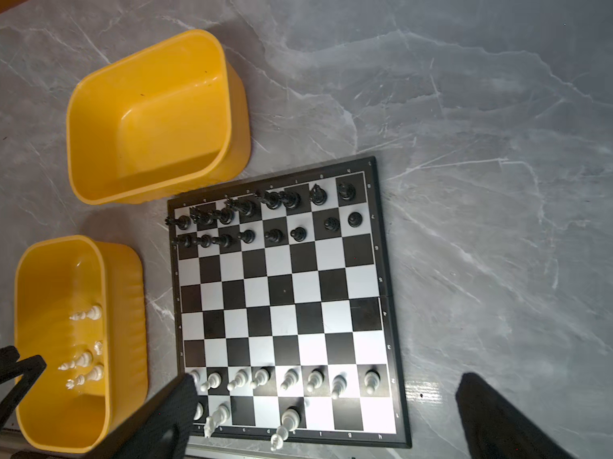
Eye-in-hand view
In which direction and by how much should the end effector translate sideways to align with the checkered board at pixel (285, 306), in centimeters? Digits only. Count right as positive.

-4.4

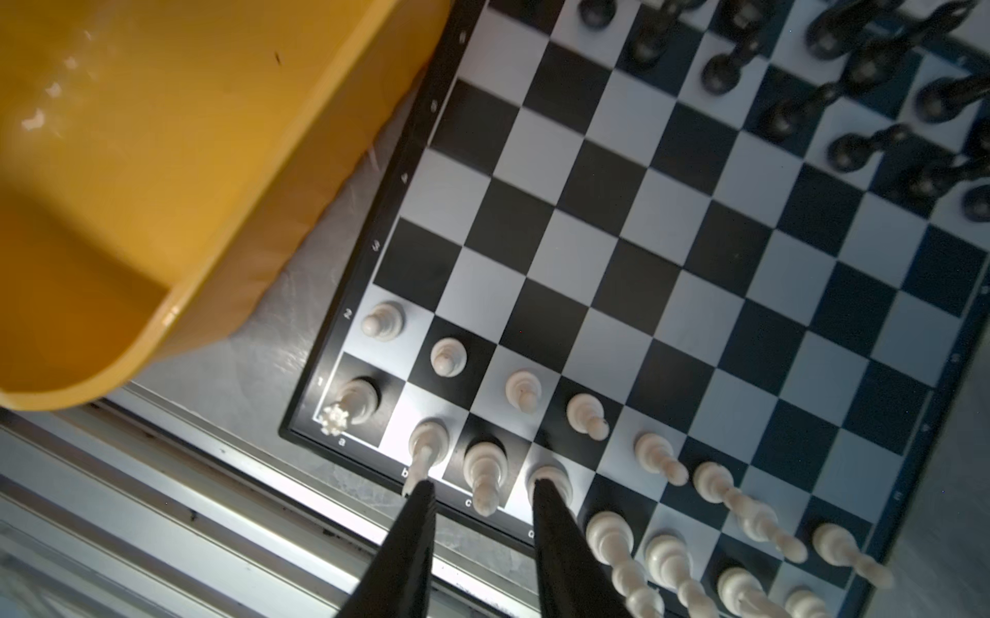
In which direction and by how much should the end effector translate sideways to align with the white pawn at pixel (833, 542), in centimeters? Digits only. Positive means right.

15.7

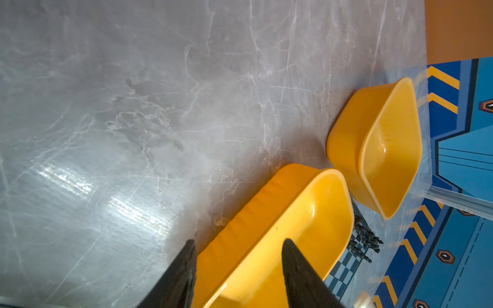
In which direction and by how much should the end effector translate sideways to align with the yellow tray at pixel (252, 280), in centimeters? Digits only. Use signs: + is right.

2.1

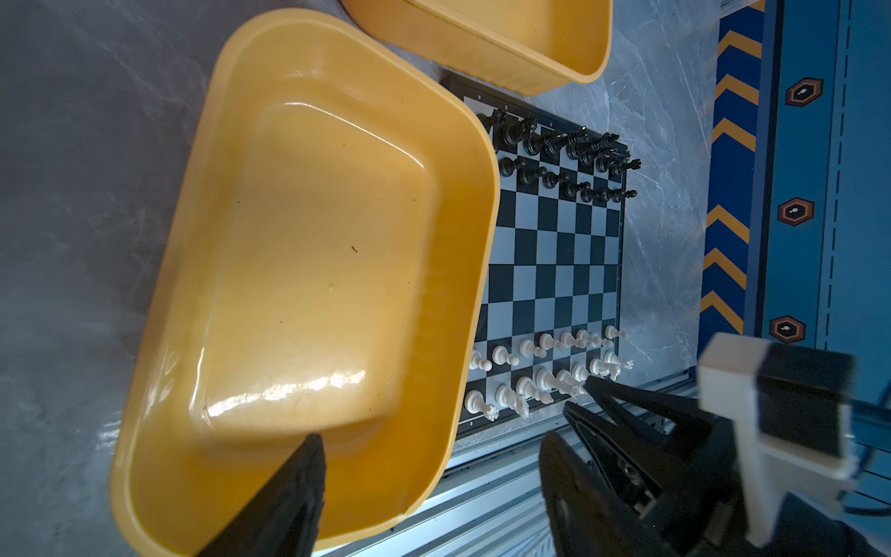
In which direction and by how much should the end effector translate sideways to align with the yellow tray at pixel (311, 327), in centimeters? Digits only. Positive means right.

-8.1

